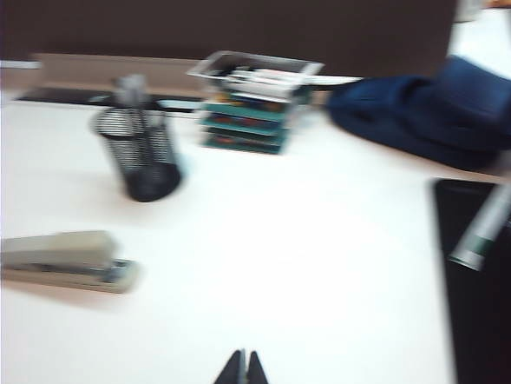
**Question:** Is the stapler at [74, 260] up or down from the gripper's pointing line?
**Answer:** down

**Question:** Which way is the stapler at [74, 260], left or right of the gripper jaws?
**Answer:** left

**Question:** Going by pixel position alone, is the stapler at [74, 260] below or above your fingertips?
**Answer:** above

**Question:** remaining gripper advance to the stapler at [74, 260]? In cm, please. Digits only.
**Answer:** 23.8

